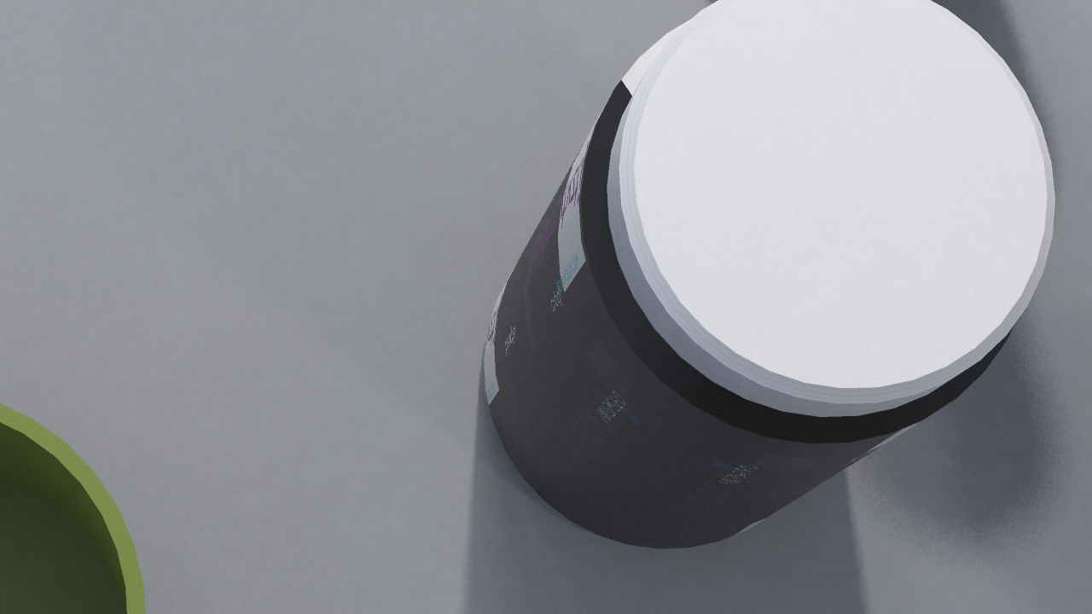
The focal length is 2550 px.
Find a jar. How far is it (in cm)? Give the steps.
Pixel: (768, 264)
Opposite edges: (633, 66), (878, 447)
Apparent span = √((878 - 633)² + (447 - 66)²) = 453 px
Real span ≈ 7.3 cm
Depth = focal length × real span / apparent span = 2550 × 7.3 / 453 = 41.1 cm
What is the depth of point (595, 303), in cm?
40.7
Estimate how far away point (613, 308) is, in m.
0.401
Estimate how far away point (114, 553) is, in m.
0.455
